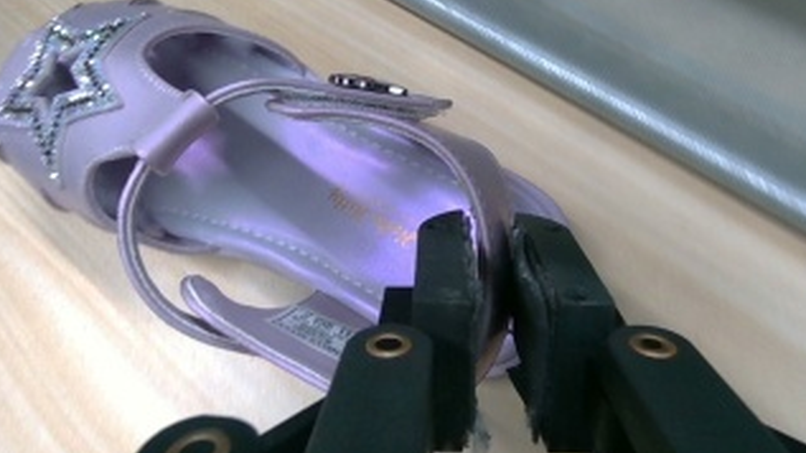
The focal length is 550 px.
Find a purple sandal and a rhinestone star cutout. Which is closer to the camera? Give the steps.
Purple sandal: at (265, 194), depth ≈ 14.9 cm
Rhinestone star cutout: at (62, 92), depth ≈ 11.8 cm
Compare the depths: 11.8 < 14.9
Closer: rhinestone star cutout
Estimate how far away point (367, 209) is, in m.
0.143
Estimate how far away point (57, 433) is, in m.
0.154
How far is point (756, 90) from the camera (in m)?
0.167
